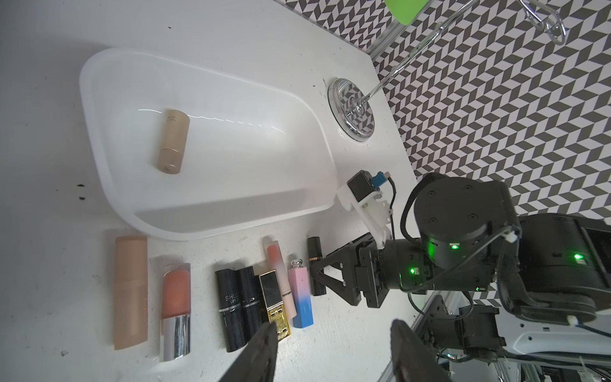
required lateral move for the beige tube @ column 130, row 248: left
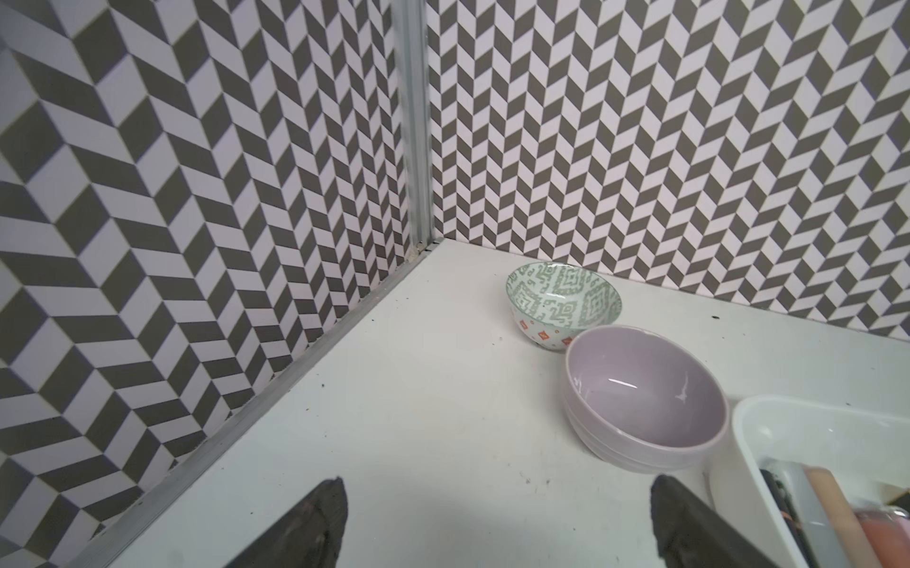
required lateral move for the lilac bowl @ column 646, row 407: right
